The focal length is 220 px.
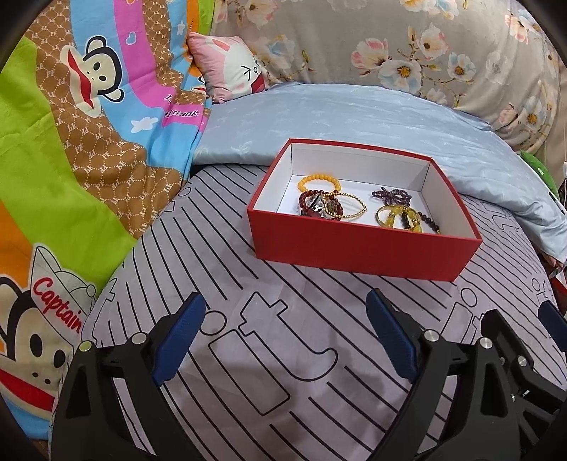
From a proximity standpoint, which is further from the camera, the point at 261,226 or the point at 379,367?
the point at 261,226

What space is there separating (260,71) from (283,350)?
108.7 centimetres

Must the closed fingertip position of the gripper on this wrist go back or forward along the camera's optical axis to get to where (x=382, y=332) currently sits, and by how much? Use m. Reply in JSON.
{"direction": "back", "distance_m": 0.044}

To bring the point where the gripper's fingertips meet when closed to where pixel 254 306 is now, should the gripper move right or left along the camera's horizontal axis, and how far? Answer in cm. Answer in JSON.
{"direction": "left", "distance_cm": 2.6}

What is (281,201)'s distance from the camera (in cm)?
29.7

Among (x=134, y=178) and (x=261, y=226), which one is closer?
(x=261, y=226)

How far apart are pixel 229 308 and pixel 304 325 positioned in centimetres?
6.9

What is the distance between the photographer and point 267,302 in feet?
0.62

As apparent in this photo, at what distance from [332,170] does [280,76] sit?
87.8 centimetres

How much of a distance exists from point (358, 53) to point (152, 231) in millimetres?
1063

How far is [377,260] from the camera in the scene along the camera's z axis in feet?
0.61

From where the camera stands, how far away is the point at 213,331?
0.17m

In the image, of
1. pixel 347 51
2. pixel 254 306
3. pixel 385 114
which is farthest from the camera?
pixel 347 51

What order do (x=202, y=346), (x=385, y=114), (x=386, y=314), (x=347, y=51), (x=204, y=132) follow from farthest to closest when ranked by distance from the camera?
(x=347, y=51) → (x=385, y=114) → (x=204, y=132) → (x=202, y=346) → (x=386, y=314)

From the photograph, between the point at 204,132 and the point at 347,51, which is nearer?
the point at 204,132

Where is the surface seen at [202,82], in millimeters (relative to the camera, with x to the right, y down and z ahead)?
(-282, -512, 592)

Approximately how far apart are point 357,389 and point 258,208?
7.20 inches

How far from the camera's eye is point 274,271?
214mm

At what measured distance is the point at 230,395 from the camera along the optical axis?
128 millimetres

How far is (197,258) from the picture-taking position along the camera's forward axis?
227 mm

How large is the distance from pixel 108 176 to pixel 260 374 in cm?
35.1

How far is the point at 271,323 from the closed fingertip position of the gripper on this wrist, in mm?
63

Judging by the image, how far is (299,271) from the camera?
212mm

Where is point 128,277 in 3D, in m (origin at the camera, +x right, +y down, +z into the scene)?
(-0.183, 0.055, 0.205)

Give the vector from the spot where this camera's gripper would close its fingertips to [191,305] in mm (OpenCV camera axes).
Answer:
(-46, 3, -33)

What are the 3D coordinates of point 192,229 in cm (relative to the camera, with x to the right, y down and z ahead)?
(-11.6, 0.0, 26.1)

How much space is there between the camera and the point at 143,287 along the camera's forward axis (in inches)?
7.75
